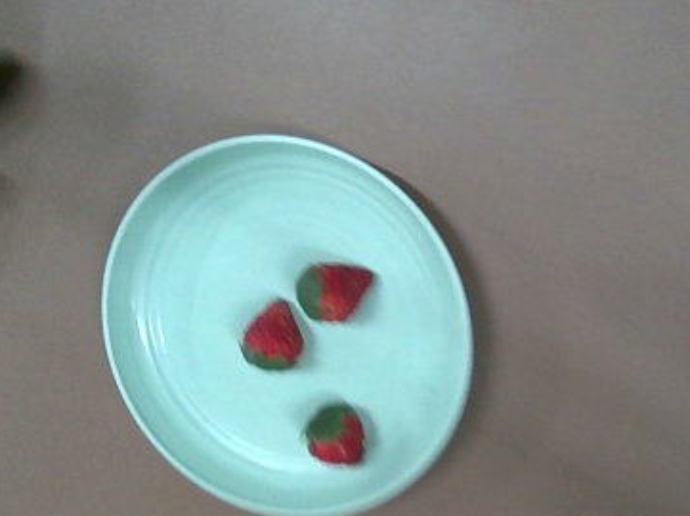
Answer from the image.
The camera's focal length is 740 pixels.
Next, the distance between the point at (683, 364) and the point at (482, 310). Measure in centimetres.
9.9cm
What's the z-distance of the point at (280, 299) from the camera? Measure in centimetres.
38.9cm
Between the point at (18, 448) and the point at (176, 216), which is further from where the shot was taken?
the point at (18, 448)
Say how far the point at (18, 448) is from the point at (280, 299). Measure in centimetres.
21.4cm
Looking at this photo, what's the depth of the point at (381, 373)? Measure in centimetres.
38.4cm
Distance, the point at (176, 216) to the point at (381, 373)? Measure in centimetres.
13.4cm
